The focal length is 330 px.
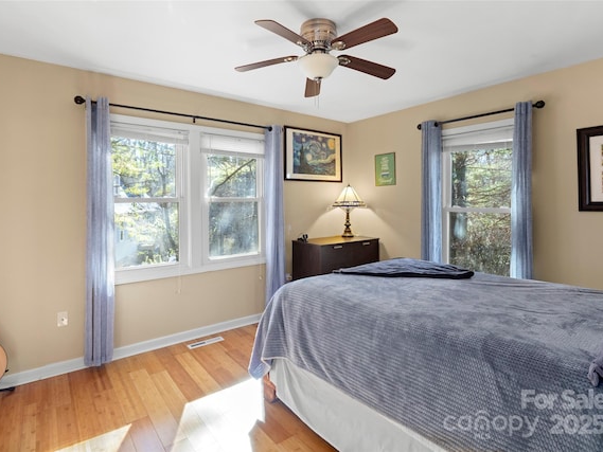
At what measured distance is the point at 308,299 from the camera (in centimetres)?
196

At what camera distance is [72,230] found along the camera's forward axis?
2.63 metres

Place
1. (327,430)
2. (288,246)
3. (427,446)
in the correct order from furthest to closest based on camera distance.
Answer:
(288,246) → (327,430) → (427,446)

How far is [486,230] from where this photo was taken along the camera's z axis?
3389 mm

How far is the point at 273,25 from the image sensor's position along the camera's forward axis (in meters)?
1.66

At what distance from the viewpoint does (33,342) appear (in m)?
2.48

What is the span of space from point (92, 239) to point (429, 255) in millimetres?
3188

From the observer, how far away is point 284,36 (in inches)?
70.0

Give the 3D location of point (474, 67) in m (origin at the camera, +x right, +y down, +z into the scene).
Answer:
(1.41, -1.30, 2.75)

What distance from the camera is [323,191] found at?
14.3ft

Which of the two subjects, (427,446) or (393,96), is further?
(393,96)

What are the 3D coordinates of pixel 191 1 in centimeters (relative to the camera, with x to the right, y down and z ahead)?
(-61, -125, 182)

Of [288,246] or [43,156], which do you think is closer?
[43,156]

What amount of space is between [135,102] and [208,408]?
8.44 ft

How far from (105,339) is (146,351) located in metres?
0.41

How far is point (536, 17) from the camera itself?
6.66 ft

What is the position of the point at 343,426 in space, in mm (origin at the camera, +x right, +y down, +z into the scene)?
(210, 1005, 1668)

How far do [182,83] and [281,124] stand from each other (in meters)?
1.25

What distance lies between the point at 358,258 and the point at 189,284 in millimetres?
1967

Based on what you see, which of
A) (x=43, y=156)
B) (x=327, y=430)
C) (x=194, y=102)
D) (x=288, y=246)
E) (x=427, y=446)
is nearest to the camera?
(x=427, y=446)

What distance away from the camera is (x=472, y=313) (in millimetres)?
1573

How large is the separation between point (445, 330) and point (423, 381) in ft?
0.74
